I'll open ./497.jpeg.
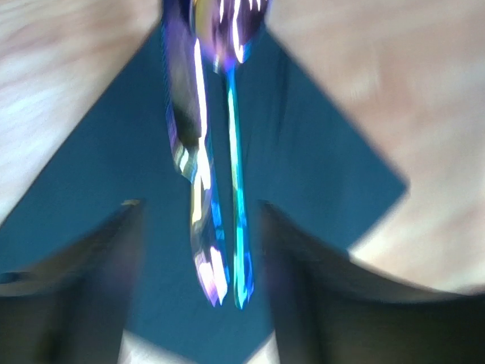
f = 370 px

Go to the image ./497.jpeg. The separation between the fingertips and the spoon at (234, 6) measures 3 inches.
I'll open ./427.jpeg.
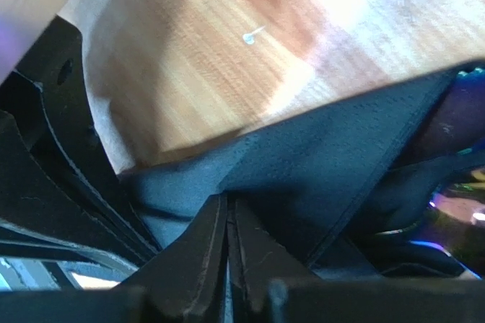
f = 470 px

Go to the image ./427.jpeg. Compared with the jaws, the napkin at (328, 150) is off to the right.
